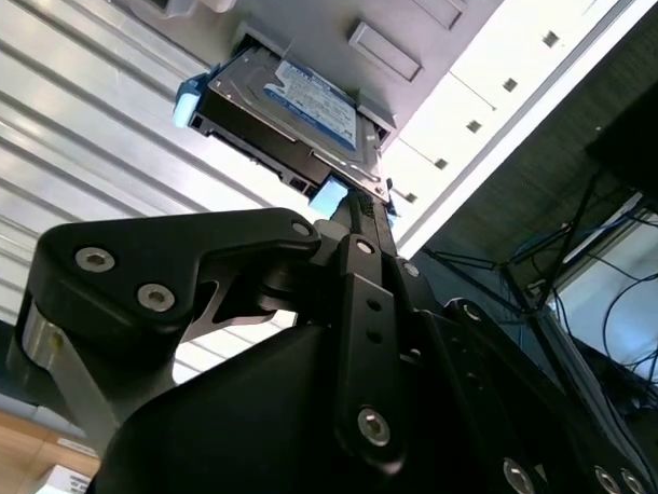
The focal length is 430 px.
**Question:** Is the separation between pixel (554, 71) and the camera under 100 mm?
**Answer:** no

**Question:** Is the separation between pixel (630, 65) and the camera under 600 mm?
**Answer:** no

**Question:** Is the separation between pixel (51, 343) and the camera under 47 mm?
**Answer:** no

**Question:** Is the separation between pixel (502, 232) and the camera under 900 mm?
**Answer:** no

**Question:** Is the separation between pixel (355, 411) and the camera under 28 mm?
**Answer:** no

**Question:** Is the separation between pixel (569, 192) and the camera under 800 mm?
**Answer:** no

